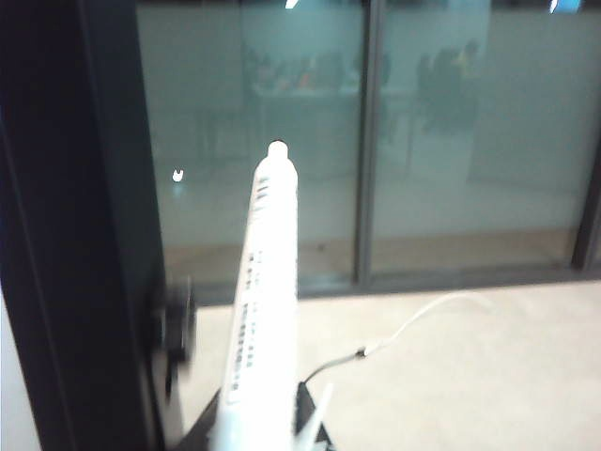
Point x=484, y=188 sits 66.5 in from the camera.
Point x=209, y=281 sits 68.9 in from the camera.
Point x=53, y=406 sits 4.3 in from the camera.
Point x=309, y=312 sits 68.4 in from the camera.
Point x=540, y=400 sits 51.5 in from the camera.
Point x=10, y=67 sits 3.3 in from the camera.
